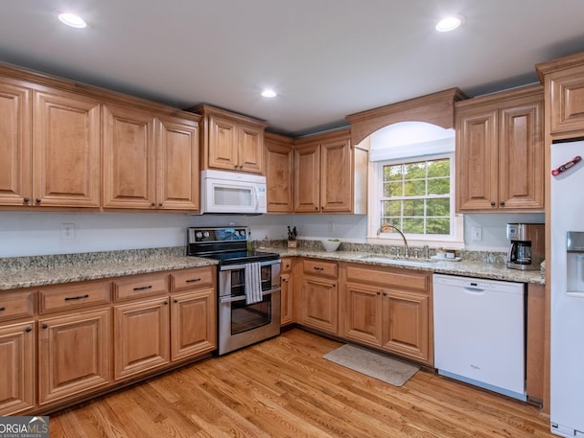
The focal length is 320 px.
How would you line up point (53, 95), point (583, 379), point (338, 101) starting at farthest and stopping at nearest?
point (338, 101), point (53, 95), point (583, 379)

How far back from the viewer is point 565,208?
2.00 meters

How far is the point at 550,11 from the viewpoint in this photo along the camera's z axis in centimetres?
173

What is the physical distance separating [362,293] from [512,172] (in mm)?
1636

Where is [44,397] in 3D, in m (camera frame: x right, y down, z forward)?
(-1.58, 1.14, 2.07)

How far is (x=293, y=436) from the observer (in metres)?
1.96

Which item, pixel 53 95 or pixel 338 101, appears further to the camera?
pixel 338 101

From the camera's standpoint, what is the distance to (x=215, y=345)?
2991mm

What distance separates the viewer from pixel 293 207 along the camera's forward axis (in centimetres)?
417

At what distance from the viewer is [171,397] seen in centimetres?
237

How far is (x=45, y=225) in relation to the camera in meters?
2.54

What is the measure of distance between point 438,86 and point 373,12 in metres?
1.25

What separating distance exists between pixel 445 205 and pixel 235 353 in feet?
8.36

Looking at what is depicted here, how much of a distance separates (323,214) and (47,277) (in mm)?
2769

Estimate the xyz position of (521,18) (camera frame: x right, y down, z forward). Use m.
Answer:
(1.26, -1.10, 1.79)

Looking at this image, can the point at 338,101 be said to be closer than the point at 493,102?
No

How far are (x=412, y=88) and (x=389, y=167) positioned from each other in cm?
114

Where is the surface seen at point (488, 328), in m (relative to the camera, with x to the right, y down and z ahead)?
(1.45, 0.81, 2.40)

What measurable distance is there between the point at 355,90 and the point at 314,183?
1.35m

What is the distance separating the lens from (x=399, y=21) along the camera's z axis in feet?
5.97

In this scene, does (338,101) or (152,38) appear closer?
(152,38)

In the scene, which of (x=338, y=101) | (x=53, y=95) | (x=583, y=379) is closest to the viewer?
(x=583, y=379)

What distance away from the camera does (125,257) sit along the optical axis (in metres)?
2.94
